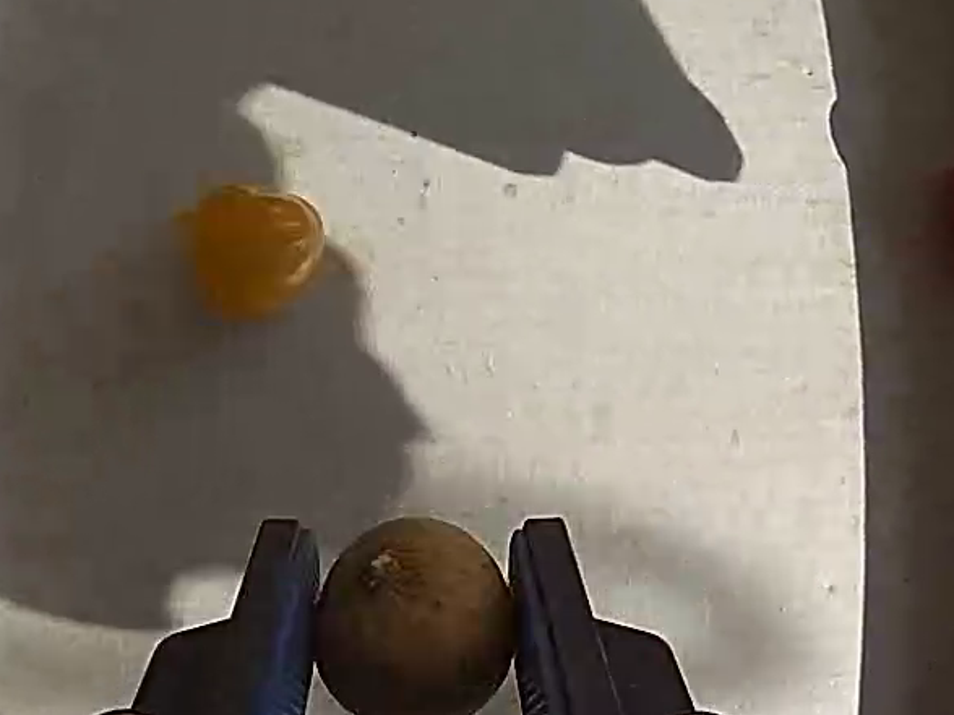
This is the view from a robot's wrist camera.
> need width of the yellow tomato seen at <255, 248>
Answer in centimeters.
Roughly 2.1 centimeters.
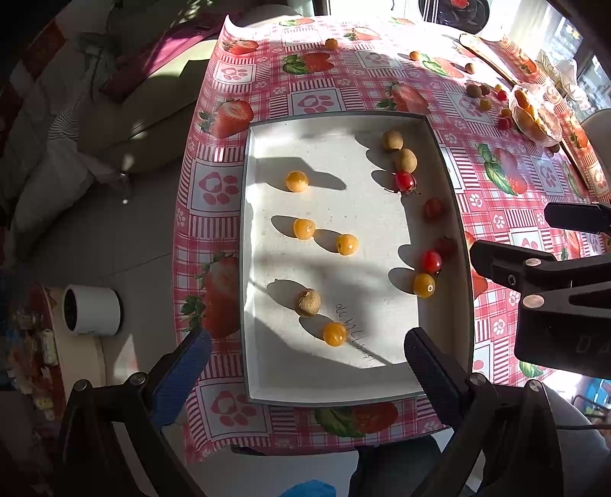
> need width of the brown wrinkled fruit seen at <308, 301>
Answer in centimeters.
Roughly 2.2 centimeters.
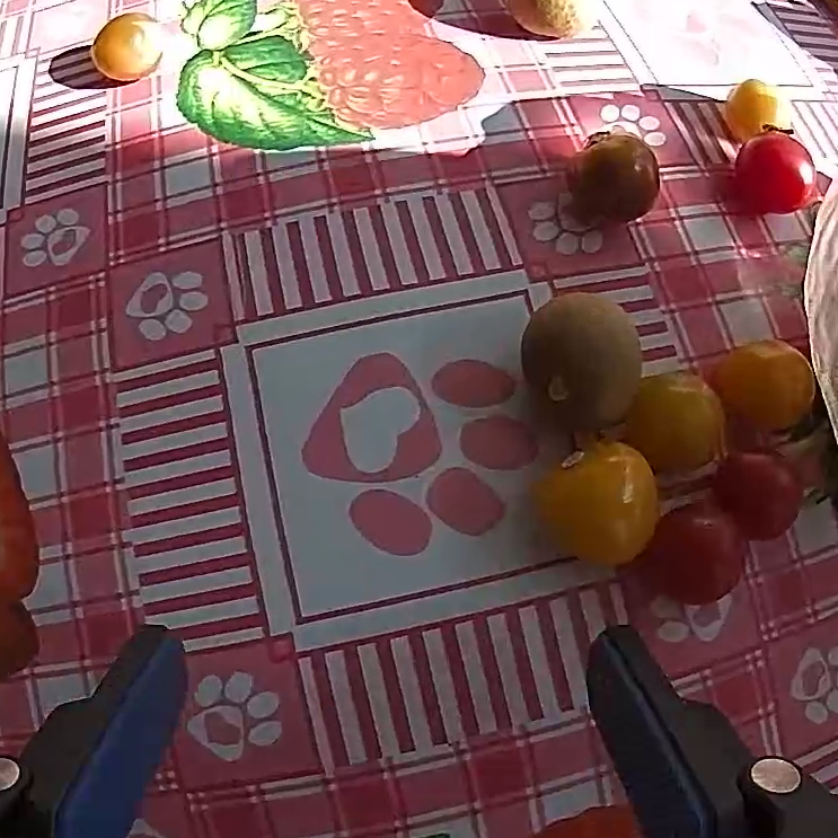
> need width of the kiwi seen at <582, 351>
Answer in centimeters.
Roughly 2.4 centimeters.
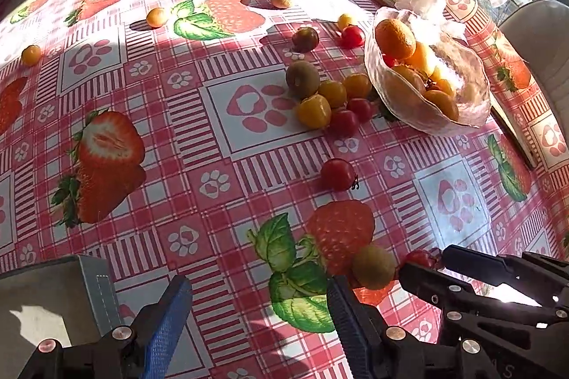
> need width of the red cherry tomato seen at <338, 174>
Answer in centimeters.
Roughly 2.3 centimeters.
